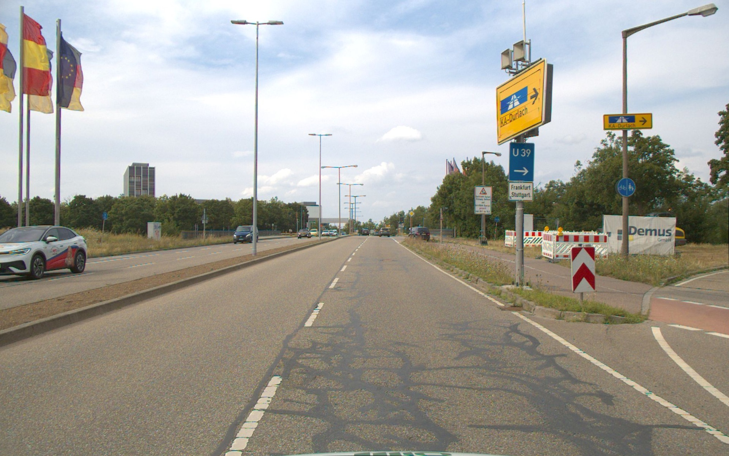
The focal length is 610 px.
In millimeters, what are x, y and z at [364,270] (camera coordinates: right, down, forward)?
(-209, 1517, 21107)

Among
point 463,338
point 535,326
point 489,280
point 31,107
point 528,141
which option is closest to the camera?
point 463,338

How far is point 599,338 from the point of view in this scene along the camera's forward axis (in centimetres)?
860

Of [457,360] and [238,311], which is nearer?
[457,360]

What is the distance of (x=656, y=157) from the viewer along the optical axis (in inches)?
2147

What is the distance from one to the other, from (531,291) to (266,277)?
8139mm

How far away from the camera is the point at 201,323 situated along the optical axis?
9.34m

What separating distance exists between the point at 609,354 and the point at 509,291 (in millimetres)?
5908

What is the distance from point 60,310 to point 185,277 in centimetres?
637

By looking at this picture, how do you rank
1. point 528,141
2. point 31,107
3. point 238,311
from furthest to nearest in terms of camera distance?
point 31,107
point 528,141
point 238,311

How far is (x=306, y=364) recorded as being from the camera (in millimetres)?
6696

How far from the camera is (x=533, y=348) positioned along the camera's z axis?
8044mm

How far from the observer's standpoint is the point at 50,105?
6059cm

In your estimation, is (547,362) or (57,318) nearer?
(547,362)

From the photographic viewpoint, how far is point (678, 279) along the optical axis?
1992 cm

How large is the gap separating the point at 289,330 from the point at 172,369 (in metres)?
2.68

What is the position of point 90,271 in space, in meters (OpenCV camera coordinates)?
(-9.98, 1.59, 21.87)

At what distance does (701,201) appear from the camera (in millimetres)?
62410

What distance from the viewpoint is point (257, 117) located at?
1107 inches

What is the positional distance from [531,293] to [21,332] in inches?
349

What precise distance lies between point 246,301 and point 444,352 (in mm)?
5691

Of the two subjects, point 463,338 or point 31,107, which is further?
point 31,107

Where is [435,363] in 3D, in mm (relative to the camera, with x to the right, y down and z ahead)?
(734, 1494, 6931)
